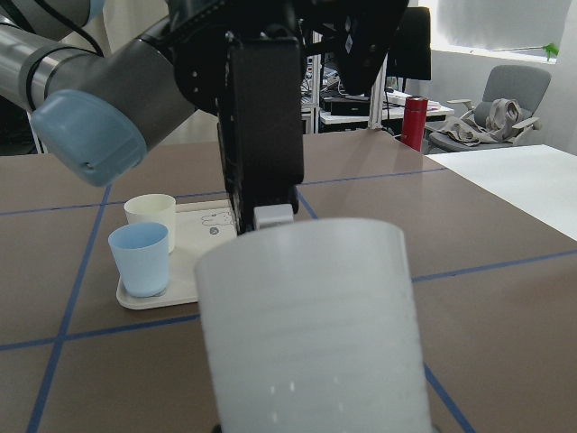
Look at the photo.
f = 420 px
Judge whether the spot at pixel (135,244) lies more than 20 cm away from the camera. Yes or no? Yes
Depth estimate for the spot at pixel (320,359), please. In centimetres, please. 12.9 cm or so.
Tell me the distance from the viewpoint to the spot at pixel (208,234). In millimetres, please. Roughly 736 mm.
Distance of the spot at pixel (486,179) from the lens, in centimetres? I'd estimate 124.4 cm.
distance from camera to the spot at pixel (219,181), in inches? It's 38.0 in away.
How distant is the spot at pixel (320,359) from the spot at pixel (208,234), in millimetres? Roughly 627 mm in a straight line.
